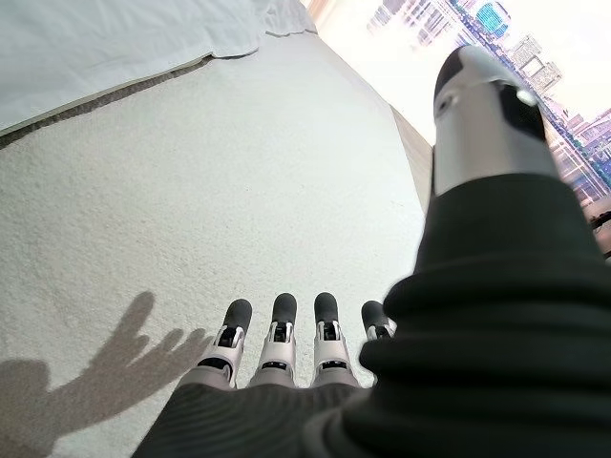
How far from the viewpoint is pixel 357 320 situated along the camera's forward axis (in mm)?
342

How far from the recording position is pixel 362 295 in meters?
0.367

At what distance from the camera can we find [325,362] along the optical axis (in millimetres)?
106

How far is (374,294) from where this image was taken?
0.379 meters

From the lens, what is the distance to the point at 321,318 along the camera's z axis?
0.425 ft

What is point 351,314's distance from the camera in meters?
0.343
